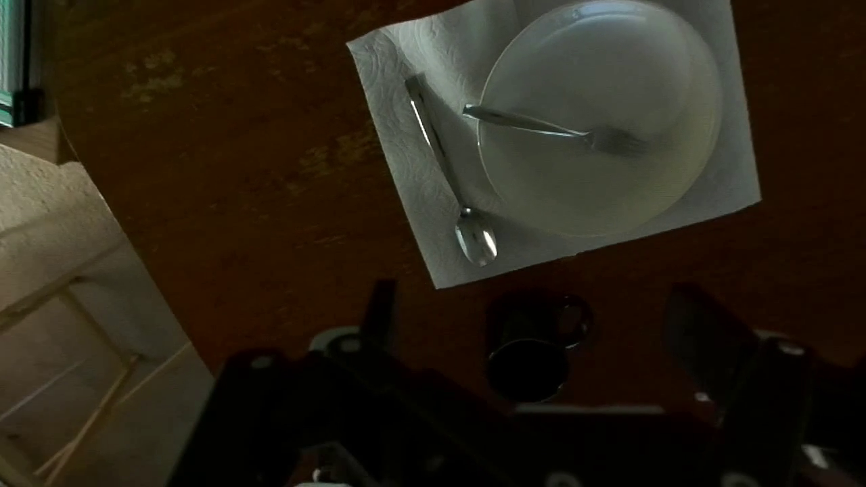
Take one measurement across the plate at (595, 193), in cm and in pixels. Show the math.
Real size ≈ 21.9 cm
Edge pixels: (481, 160), (717, 72)
Size in the image = √((717 - 481)² + (160 - 72)²) = 252 px
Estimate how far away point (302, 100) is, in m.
0.500
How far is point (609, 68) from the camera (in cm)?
45.6
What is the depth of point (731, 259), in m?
0.529
